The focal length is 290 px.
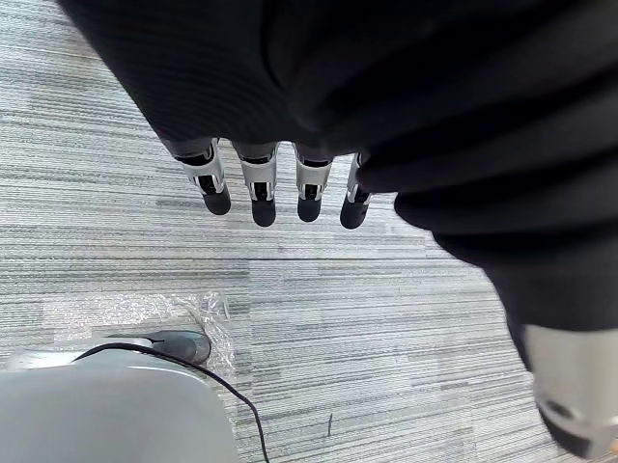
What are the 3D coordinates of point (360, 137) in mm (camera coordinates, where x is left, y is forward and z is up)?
(-11, 72, 26)

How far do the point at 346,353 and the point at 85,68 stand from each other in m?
0.777

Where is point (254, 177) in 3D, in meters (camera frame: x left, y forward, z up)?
(0.034, 0.160, 0.035)

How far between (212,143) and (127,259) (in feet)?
1.664

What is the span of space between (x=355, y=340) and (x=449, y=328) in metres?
0.265

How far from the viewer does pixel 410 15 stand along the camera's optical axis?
0.144 ft

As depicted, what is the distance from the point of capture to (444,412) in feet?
2.336

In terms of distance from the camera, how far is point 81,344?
1.649 ft

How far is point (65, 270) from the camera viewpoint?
508 millimetres

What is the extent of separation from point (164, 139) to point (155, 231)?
51.9cm

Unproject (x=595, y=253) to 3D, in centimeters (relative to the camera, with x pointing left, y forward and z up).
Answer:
(-4.1, 4.3, -0.2)

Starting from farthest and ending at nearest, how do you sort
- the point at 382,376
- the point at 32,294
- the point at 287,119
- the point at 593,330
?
the point at 382,376 → the point at 32,294 → the point at 287,119 → the point at 593,330

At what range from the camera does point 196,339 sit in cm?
52.9

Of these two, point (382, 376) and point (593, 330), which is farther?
point (382, 376)

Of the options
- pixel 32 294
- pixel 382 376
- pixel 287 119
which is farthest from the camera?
pixel 382 376

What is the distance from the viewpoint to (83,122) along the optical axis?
0.540m

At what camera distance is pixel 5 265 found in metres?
0.482

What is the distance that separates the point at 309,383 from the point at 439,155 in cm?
64.2

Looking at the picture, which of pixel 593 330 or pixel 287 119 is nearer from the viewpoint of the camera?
pixel 593 330

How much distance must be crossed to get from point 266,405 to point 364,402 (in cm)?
22.1

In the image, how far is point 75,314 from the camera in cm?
50.5

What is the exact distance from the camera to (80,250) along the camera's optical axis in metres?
0.517

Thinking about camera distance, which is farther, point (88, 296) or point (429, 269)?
point (429, 269)
